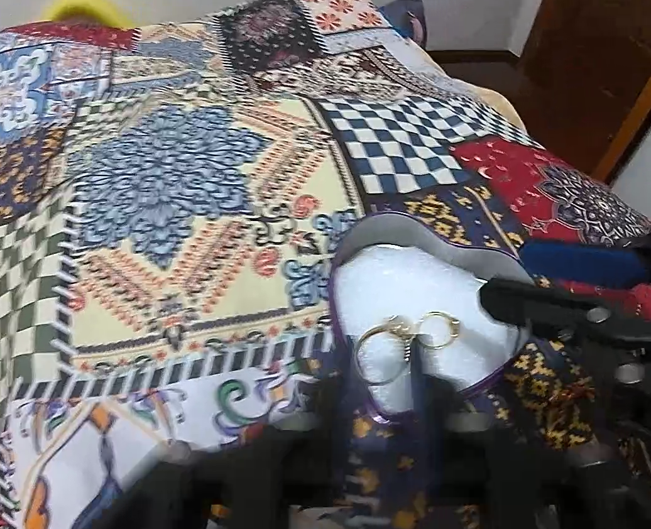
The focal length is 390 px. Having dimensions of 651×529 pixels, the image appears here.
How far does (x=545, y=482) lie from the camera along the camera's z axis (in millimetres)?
58

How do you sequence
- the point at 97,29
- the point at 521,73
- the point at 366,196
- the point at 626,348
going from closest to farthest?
the point at 626,348, the point at 366,196, the point at 97,29, the point at 521,73

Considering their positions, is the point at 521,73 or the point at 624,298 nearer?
the point at 624,298

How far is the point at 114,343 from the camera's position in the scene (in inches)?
6.42

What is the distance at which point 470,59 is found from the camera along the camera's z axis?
173.7cm

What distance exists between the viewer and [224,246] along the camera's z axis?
7.82 inches

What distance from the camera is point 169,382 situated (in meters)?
0.160

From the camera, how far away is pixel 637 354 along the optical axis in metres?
0.079

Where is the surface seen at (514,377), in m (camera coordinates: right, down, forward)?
(0.093, 0.058, 0.172)

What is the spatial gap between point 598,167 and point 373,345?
4.037 feet

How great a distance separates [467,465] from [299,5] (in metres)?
0.662

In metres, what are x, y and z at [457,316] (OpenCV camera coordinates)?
(0.061, 0.025, 0.172)

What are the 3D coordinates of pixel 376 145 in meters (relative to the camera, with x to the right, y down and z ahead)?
(0.034, -0.082, 0.256)

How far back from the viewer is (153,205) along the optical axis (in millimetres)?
206

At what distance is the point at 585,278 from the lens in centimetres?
13.5

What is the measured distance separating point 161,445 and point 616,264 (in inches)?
7.95

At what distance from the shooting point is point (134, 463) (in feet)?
0.428

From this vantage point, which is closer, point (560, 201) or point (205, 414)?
point (205, 414)

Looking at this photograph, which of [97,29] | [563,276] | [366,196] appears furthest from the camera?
[97,29]

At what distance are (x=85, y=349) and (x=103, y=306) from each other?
2.4cm

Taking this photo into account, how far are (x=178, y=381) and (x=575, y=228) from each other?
257mm

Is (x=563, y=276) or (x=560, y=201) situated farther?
(x=560, y=201)

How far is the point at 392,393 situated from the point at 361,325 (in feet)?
0.121
